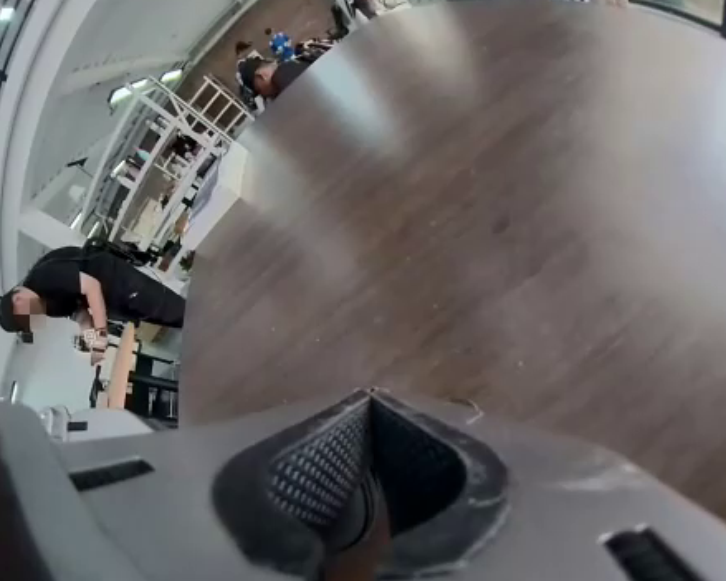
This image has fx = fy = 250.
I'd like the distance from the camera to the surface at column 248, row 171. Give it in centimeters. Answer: 48.8 cm
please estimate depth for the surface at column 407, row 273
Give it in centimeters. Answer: 16.7 cm
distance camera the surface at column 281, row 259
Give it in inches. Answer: 10.4 in
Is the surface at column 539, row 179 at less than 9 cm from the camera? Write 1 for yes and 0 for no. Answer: 0
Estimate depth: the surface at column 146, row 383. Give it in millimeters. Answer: 1248 mm
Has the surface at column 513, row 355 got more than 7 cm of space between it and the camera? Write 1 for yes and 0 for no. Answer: 1
